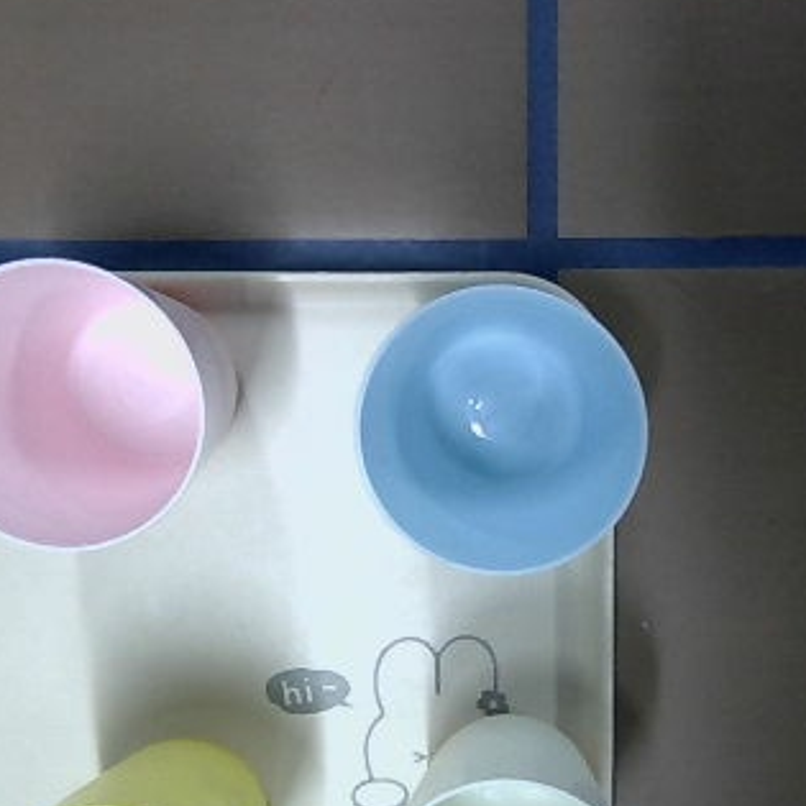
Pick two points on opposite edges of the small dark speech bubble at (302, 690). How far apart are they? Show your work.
Physical span ≈ 2.8 cm
Edge pixels: (267, 690), (349, 690)
Span in the image = 349 - 267 = 82 px
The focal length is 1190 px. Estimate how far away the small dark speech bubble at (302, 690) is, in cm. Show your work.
Distance = focal length · physical span / span in the image = 1190 · 2.8 / 82 = 40.6 cm
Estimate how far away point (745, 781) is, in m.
0.41
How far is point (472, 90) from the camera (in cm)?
37.6
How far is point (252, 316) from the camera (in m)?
0.38
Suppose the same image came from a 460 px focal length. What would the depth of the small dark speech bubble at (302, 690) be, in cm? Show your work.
Distance = focal length · physical span / span in the image = 460 · 2.8 / 82 = 15.7 cm
